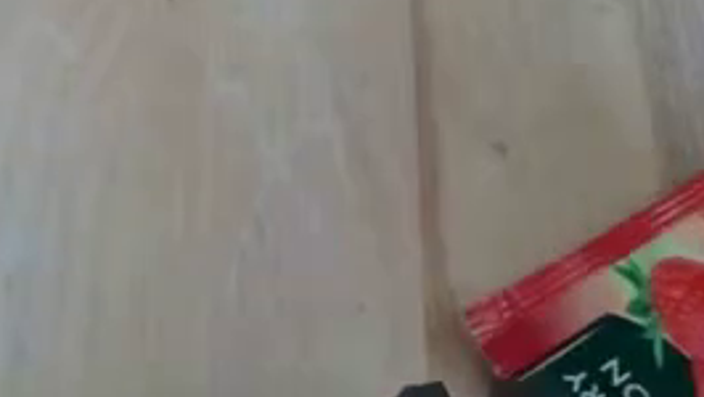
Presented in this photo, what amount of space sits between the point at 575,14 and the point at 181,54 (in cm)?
7.7

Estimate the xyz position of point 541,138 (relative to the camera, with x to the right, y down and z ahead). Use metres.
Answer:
(0.033, -0.010, 0.150)

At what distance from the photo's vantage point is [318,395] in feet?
0.382

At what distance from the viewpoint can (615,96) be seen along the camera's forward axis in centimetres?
16.0

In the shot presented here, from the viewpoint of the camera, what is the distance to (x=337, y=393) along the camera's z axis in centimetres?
11.7

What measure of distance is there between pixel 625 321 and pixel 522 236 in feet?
0.069

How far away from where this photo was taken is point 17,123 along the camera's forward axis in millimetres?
122

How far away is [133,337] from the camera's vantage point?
0.113 metres

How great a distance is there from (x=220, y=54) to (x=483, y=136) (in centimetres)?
4.5

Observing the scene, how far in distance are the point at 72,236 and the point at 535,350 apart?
0.068 m

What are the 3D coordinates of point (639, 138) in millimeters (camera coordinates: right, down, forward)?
(53, -11, 157)

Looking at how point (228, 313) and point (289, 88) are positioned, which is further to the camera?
point (289, 88)

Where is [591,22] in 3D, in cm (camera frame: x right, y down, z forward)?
(4.7, -3.4, 16.7)

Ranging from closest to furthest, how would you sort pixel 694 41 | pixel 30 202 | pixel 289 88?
pixel 30 202, pixel 289 88, pixel 694 41

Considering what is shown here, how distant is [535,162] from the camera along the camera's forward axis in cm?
14.7

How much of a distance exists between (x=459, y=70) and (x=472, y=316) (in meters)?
0.047

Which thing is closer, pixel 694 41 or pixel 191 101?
pixel 191 101

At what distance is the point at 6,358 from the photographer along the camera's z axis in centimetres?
10.7

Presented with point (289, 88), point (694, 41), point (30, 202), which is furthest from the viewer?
point (694, 41)

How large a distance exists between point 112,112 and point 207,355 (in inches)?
1.54

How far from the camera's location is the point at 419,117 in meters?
0.144

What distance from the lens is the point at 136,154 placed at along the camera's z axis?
4.94 inches
